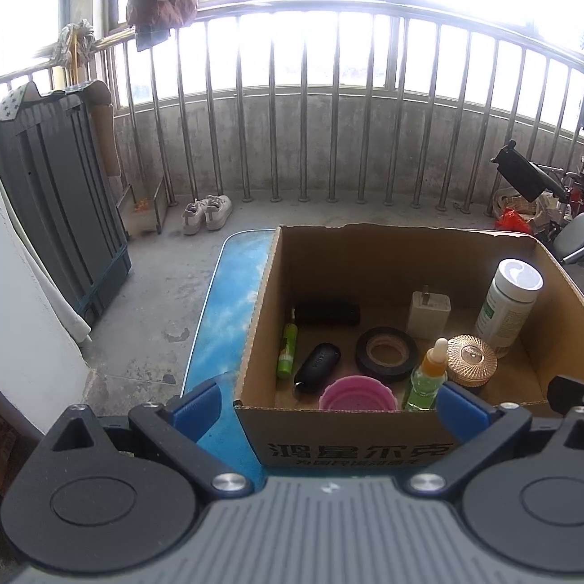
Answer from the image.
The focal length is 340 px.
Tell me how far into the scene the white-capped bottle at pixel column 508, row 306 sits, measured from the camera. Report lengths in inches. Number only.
11.2
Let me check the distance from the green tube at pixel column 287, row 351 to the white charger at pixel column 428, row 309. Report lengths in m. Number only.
0.147
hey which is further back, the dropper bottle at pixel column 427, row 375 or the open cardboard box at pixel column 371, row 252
open cardboard box
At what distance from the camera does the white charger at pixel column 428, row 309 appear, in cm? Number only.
32.8
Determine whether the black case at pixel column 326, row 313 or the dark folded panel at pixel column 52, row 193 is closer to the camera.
black case
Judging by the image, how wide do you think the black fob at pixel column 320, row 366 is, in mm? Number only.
29
